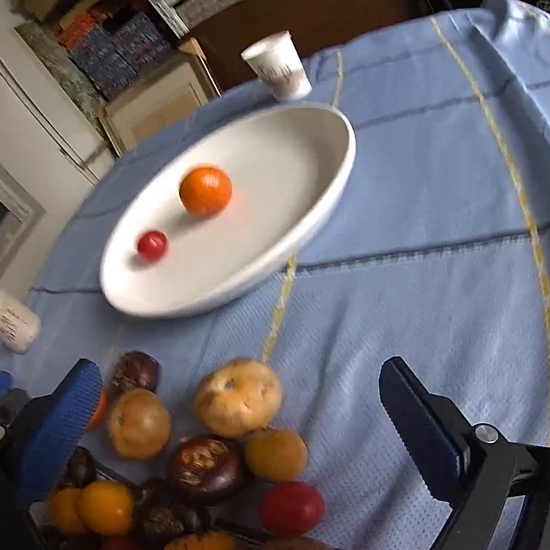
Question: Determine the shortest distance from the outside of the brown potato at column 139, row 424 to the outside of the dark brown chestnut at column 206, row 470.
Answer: 30 millimeters

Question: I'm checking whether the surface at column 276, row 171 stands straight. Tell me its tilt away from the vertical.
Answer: 87 deg

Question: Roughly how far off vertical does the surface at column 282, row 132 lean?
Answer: 56 deg

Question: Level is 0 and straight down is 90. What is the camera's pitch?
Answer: 42 deg

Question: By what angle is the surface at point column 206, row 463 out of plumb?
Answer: 61 deg

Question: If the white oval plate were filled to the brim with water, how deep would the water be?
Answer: 34 millimeters

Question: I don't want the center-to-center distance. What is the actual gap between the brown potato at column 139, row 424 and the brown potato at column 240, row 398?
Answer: 29 millimeters

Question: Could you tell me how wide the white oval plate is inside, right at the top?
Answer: 247 millimeters

